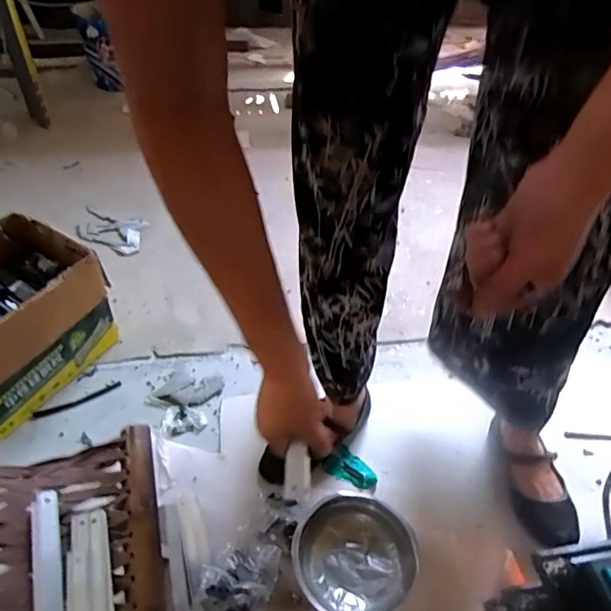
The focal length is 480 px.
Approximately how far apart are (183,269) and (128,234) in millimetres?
234

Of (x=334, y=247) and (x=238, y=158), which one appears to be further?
(x=334, y=247)

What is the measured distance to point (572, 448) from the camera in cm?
92.3

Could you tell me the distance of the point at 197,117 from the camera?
358 millimetres

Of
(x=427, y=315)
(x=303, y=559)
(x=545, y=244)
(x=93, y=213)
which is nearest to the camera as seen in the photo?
(x=545, y=244)

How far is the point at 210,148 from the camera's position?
37.0 centimetres

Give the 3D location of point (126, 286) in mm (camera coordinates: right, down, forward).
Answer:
(-441, -45, 1160)

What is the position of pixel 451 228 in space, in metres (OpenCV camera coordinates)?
(0.417, -0.221, 1.446)

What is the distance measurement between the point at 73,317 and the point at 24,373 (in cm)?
13.0

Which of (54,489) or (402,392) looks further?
(402,392)

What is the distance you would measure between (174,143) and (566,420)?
3.044 ft

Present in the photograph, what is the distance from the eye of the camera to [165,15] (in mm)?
324

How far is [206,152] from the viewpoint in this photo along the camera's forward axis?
1.212 ft

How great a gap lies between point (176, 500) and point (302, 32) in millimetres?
700

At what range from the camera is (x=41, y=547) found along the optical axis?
1.562 ft

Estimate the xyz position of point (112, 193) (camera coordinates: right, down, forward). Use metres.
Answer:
(-0.616, -0.351, 1.515)

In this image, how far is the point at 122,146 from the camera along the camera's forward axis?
1890mm

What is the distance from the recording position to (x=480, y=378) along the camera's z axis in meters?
0.818

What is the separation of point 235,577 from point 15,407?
20.03 inches

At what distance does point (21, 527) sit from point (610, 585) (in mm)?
605

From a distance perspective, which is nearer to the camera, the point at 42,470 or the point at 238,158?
the point at 238,158

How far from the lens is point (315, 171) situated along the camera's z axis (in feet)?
1.851

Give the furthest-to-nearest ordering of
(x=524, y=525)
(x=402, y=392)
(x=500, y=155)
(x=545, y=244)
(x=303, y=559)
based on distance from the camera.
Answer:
1. (x=402, y=392)
2. (x=524, y=525)
3. (x=303, y=559)
4. (x=500, y=155)
5. (x=545, y=244)
